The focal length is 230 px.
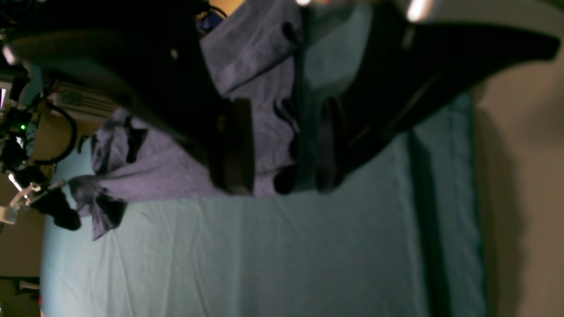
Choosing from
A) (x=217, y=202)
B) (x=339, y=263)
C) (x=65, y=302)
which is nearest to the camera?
(x=339, y=263)

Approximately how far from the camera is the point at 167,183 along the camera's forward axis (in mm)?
322

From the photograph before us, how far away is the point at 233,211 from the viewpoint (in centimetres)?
23.0

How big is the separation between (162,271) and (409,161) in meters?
0.304

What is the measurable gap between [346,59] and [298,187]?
4.22 inches

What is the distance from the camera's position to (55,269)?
0.743 meters

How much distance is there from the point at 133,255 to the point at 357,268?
347 mm

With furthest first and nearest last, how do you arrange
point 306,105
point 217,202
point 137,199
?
point 137,199, point 217,202, point 306,105

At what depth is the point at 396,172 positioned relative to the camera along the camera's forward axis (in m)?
0.138

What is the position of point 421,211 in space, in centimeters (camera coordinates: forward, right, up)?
(12.8, 7.6, -2.9)

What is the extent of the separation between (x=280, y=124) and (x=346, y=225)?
0.099 meters

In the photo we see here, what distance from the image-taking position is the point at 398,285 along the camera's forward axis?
12.8 centimetres

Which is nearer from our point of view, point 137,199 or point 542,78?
point 542,78

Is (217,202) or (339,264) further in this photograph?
(217,202)

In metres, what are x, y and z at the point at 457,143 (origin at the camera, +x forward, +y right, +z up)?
(0.123, 0.092, 0.007)

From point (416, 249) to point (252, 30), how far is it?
0.240 meters

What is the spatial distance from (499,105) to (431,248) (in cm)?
7.9

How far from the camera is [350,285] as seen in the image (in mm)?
144

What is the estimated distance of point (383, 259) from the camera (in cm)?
13.5

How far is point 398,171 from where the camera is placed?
13.8 centimetres

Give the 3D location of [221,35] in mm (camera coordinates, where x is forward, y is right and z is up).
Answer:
(274, -70, 143)

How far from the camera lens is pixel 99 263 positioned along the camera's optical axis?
445mm

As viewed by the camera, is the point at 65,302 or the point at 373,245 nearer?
the point at 373,245
